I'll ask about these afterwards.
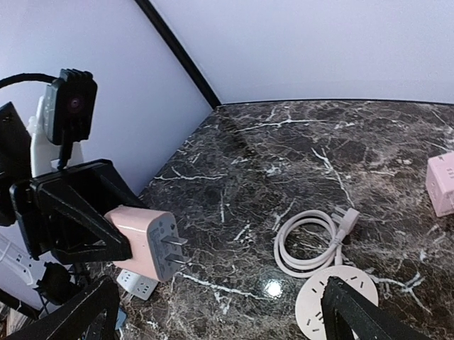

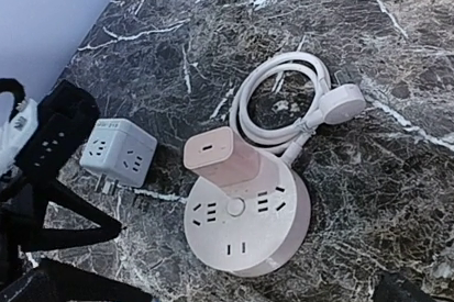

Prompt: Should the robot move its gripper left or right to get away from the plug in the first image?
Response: Right

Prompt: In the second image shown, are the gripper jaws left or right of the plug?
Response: Right

